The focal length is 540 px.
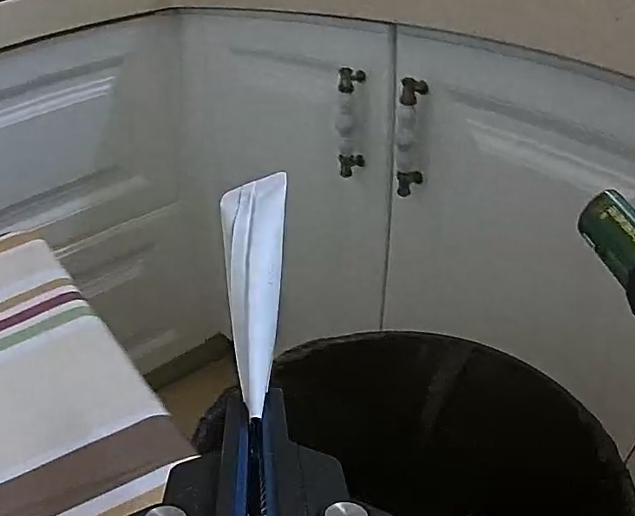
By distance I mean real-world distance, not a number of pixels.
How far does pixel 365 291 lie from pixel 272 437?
560 millimetres

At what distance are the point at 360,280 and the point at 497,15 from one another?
37.7 cm

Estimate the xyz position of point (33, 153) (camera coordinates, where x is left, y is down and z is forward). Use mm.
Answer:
(389, -151, 652)

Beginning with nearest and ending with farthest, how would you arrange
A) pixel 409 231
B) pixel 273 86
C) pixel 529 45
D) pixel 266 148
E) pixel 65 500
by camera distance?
pixel 65 500
pixel 529 45
pixel 409 231
pixel 273 86
pixel 266 148

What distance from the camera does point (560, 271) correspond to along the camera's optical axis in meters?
0.443

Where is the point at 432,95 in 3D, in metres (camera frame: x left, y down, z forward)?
(-0.109, -0.151, 0.474)

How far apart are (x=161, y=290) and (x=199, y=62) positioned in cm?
41.0

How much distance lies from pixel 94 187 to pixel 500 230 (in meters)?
0.576

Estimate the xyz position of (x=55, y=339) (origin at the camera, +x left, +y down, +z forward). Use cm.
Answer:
(14.5, 4.5, 26.9)

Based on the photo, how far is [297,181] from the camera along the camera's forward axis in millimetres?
674

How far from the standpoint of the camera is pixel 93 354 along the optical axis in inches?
10.19

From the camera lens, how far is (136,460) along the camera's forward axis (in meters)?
0.203

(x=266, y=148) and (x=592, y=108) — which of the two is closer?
(x=592, y=108)

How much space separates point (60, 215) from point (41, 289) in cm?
46.5

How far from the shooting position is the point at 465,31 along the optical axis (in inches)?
15.42

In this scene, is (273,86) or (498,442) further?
(273,86)

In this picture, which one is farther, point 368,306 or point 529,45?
point 368,306

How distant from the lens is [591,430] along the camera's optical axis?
11.86 inches

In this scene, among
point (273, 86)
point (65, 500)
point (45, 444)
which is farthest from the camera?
point (273, 86)

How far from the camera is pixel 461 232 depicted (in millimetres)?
514

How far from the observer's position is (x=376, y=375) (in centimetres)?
37.8

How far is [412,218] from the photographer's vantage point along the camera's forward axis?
557 millimetres

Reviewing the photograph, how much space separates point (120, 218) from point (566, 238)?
0.646 meters
